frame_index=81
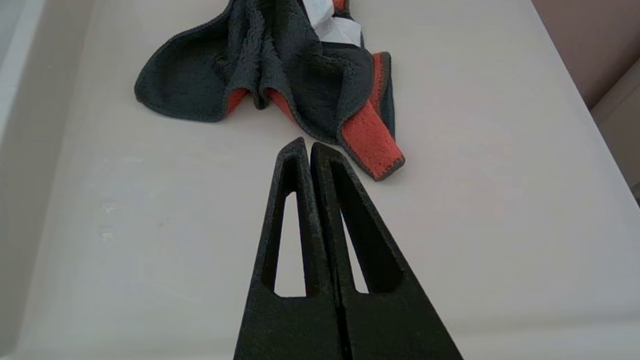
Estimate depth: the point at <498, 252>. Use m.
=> Roughly 0.278 meters from the viewpoint.
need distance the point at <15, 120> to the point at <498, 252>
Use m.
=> Estimated: 0.296 meters.
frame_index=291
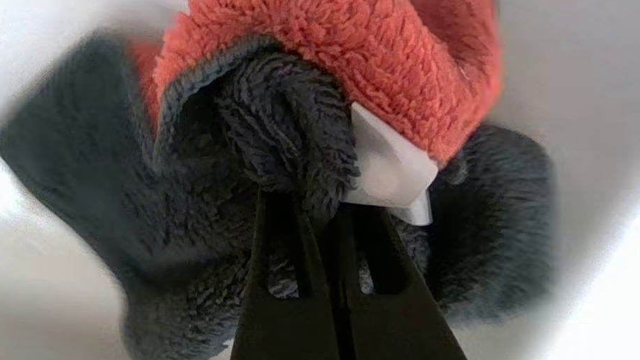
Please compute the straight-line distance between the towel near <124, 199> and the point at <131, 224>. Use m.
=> The distance is about 0.009 meters.
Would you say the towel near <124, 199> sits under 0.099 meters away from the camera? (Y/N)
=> N
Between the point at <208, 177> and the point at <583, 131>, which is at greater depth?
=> I think the point at <583, 131>.
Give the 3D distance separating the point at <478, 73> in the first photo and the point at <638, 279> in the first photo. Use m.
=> My estimate is 0.166 meters.
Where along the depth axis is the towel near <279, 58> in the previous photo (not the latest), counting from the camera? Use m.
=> 0.309 meters or so.
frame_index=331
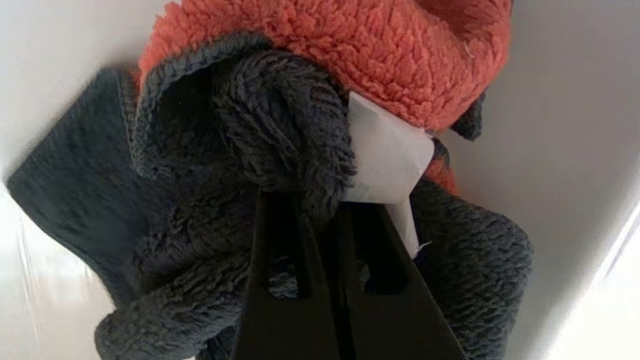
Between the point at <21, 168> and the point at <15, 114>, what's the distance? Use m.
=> 0.021 meters
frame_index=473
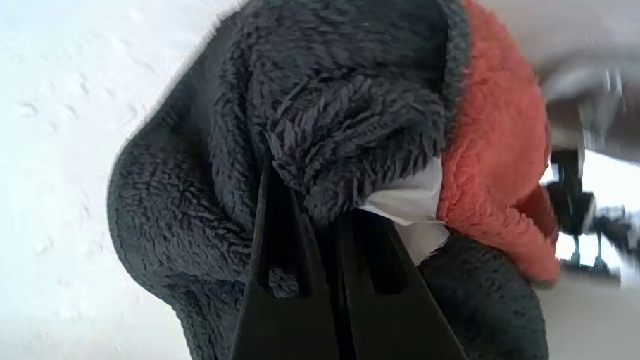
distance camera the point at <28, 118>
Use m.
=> It's 0.204 meters away.
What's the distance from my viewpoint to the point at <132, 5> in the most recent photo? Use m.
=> About 0.196 meters from the camera.
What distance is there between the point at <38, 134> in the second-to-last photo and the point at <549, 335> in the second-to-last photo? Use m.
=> Estimated: 0.242 meters.
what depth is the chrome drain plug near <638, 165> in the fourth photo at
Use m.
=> Somewhere near 0.151 meters.
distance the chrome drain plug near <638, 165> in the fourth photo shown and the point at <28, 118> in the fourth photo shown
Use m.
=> Roughly 0.247 meters in a straight line.
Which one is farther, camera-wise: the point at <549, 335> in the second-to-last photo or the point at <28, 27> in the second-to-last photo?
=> The farther one is the point at <549, 335> in the second-to-last photo.
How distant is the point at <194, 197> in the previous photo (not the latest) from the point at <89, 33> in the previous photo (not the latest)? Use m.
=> Roughly 0.080 meters in a straight line.
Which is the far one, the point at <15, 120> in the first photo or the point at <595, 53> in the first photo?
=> The point at <595, 53> in the first photo is further away.
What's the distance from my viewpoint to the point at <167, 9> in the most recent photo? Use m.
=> Close to 0.196 meters.
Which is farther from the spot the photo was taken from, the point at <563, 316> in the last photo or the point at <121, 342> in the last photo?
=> That would be the point at <121, 342> in the last photo.
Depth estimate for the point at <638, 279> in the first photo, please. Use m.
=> It's about 0.274 meters away.
